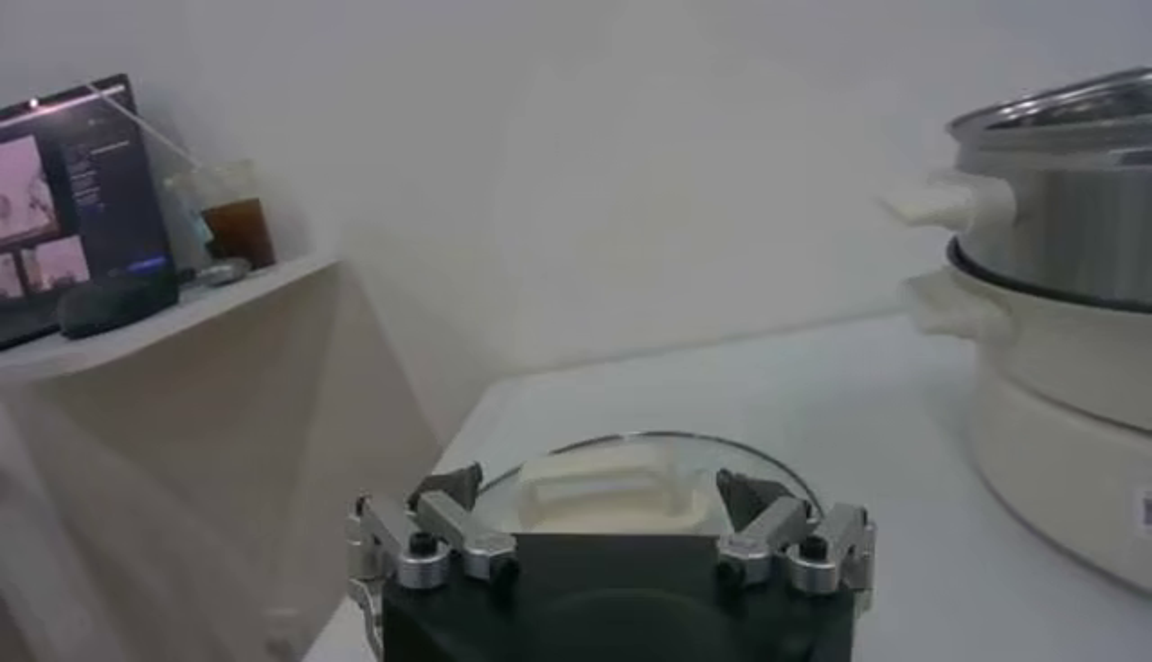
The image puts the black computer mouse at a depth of 51 cm.
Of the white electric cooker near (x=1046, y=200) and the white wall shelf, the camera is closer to the white electric cooker.
